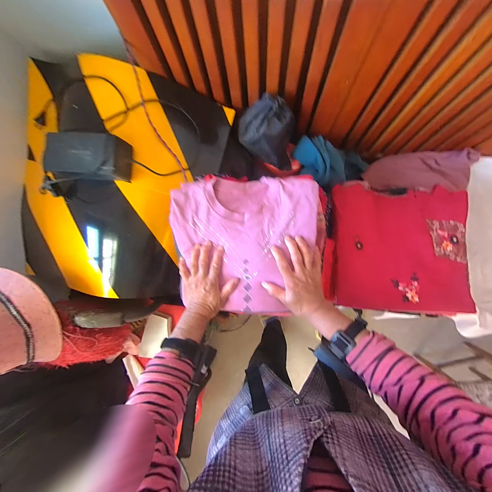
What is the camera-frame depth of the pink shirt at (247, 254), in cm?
45.4
